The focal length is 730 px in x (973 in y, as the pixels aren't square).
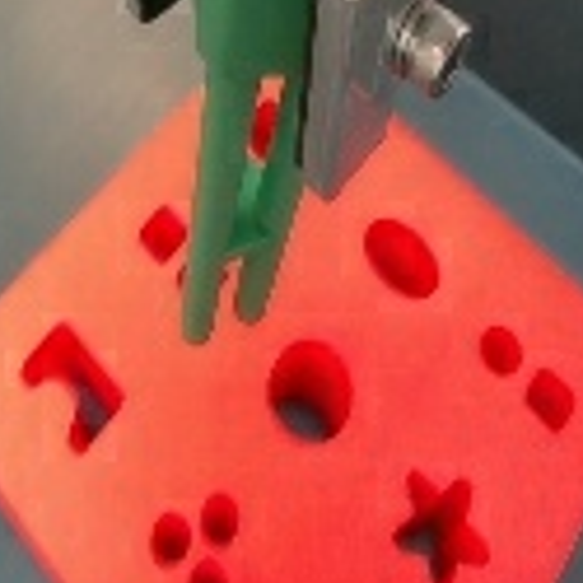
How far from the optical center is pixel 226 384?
0.315 metres

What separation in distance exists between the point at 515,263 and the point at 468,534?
10.1 centimetres

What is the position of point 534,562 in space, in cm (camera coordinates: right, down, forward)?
(9.4, 7.9, 30.5)

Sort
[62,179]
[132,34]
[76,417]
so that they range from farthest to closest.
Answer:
[132,34], [62,179], [76,417]

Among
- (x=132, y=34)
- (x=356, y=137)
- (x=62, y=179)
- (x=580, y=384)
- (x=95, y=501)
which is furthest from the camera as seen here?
(x=132, y=34)

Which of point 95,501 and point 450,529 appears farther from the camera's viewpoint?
point 450,529

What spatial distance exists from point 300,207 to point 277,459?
0.309 ft

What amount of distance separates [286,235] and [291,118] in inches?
1.73

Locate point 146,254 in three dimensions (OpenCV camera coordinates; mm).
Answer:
(-67, -13, 334)

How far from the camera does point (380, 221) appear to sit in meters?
0.357

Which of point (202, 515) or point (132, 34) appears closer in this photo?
point (202, 515)

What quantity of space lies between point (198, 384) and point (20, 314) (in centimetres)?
8.2

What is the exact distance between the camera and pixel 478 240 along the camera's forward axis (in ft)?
1.172

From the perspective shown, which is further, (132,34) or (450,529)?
(132,34)

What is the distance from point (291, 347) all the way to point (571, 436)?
4.77 inches

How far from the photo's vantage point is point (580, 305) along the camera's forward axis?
351 millimetres

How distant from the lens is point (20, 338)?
1.018 feet

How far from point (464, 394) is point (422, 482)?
36mm

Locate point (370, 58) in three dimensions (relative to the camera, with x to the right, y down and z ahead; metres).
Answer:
(0.014, -0.030, 0.125)

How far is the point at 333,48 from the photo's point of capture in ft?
0.396

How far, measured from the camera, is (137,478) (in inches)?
11.65

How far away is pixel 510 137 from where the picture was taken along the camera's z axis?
0.445 m

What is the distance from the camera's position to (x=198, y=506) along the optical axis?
29.5 centimetres
